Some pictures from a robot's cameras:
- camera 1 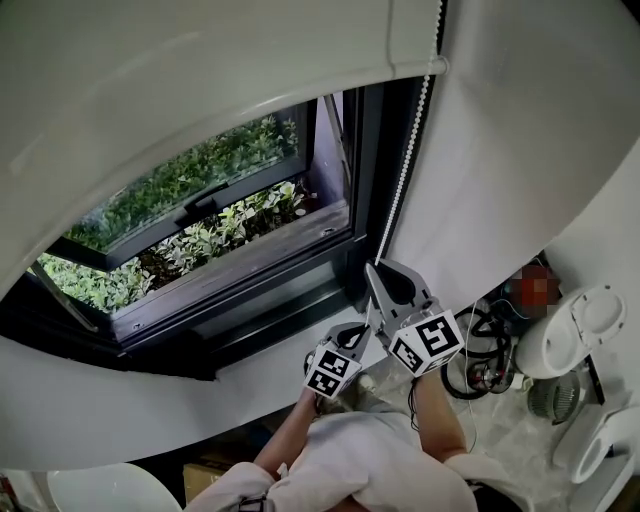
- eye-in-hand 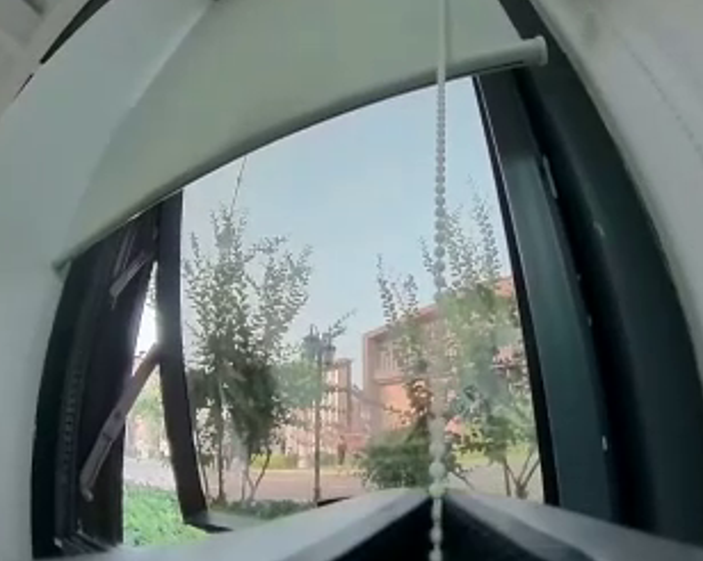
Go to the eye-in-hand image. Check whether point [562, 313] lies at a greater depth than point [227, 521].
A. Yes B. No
B. No
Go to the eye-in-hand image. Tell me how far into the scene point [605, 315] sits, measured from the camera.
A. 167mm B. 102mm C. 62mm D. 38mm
A. 167mm
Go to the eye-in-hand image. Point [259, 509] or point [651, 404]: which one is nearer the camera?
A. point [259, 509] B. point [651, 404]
B. point [651, 404]
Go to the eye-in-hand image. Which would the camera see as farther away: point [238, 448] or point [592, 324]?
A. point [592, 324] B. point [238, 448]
B. point [238, 448]
